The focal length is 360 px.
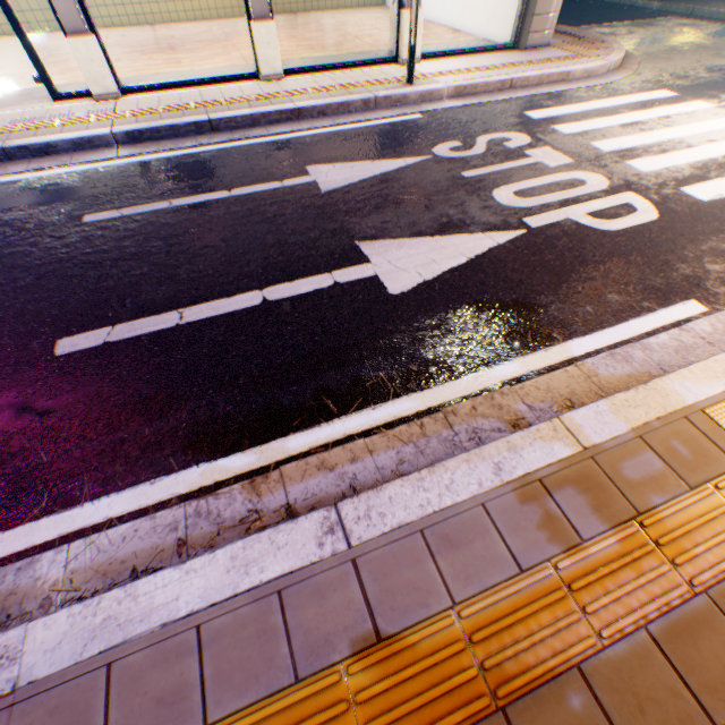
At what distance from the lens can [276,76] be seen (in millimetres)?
6836

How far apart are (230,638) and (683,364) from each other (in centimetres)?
328

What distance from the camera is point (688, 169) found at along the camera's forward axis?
4691 millimetres

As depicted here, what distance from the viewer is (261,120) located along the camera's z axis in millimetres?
5824

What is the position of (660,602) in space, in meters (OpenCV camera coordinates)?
(1.27, 1.02, 1.54)

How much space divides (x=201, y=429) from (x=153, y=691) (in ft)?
4.25

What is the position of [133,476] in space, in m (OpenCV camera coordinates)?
(-1.37, 0.68, 2.17)

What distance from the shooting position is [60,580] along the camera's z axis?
5.95 feet

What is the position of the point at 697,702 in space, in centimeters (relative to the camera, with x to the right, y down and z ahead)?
(125, 127, 135)

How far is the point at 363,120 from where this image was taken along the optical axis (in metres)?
6.02

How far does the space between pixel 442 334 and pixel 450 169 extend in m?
3.08

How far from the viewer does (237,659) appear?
1.45 m

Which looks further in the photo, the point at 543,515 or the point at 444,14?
the point at 444,14

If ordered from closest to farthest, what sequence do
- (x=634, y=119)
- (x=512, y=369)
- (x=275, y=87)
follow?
(x=512, y=369), (x=634, y=119), (x=275, y=87)

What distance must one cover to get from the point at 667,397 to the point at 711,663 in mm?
1347

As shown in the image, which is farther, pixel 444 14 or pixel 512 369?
pixel 444 14

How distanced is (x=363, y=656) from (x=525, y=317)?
2.55m

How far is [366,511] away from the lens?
1812 millimetres

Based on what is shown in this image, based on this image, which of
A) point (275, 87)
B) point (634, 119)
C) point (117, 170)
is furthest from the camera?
point (275, 87)

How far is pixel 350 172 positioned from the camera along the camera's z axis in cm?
479

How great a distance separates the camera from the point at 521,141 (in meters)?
5.38

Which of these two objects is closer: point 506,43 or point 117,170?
point 117,170

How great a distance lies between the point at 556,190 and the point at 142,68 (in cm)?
890
